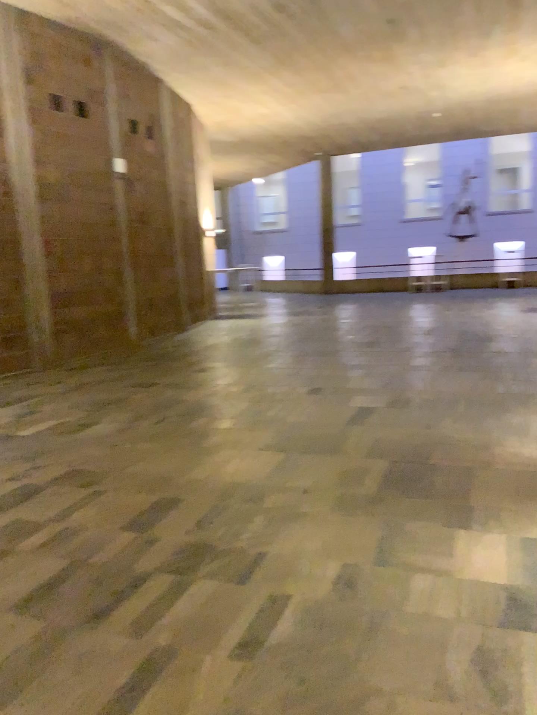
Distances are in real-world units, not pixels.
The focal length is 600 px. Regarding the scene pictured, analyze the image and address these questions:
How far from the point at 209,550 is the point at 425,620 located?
107 centimetres

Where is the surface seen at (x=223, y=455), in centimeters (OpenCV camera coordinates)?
(-31, 75, 420)

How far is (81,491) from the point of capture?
12.1 feet

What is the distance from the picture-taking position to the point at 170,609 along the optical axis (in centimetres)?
241

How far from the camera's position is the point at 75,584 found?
2.65 meters

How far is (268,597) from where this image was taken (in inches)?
96.3

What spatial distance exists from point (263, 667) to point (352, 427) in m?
2.77

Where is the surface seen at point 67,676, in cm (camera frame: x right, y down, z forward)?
(-69, 112, 205)

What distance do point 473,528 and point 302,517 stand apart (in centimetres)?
86

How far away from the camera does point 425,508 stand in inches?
126

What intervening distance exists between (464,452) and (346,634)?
2111 mm

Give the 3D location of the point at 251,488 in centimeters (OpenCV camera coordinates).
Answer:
(-9, 84, 358)

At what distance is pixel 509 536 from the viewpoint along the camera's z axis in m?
2.85

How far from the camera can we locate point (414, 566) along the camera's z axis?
2.62 meters

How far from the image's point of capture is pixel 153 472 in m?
3.94

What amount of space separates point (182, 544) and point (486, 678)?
152 cm

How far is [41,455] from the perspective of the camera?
14.4 feet
